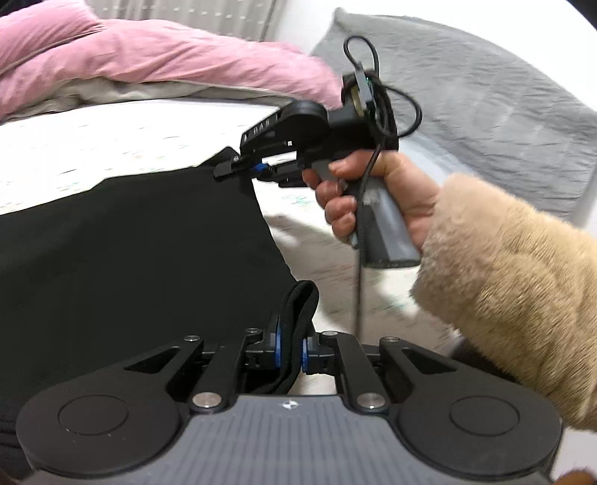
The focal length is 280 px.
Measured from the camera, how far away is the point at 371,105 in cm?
17.7

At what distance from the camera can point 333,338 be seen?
10.2 cm

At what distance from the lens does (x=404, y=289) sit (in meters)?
0.289

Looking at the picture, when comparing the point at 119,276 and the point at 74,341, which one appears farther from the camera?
the point at 119,276

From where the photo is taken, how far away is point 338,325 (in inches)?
9.54

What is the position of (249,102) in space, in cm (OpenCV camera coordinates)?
(-12.5, -43.4, 70.7)

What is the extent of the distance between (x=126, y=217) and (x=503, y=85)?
43.08 inches

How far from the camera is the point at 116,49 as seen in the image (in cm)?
43.2

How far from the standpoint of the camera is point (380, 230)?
196 millimetres

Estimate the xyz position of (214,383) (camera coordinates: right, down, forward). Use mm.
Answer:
(-21, 34, 66)

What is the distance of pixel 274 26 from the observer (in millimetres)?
1727

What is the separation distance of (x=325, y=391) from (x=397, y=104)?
3.772 ft

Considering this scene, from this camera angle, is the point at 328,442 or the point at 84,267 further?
the point at 84,267

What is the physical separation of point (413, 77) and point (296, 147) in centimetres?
105.6

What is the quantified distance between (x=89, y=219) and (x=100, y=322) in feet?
0.390

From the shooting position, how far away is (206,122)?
1.706 feet

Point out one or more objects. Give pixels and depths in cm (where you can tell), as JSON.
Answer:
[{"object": "tan fleece sleeve", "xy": [504, 291]}, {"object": "grey blanket", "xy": [485, 112], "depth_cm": 70.2}, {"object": "pink duvet", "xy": [148, 55], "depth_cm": 49.9}, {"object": "cable", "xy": [360, 262]}]

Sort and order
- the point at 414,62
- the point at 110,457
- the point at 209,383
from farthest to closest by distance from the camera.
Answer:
1. the point at 414,62
2. the point at 209,383
3. the point at 110,457
